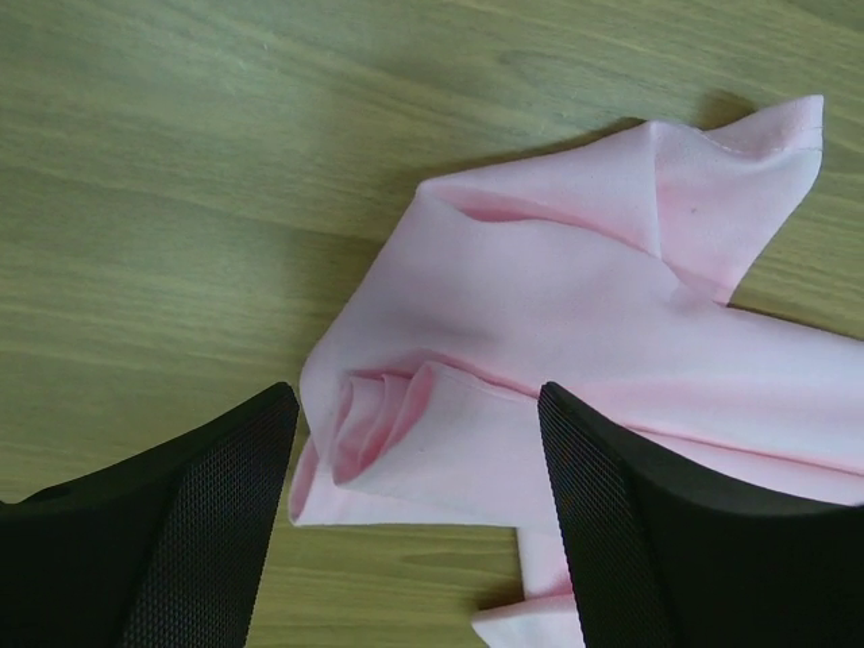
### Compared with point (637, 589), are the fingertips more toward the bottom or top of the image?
top

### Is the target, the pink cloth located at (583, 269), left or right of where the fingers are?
right

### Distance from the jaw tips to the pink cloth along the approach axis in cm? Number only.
4.2

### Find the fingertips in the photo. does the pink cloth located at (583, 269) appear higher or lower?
higher

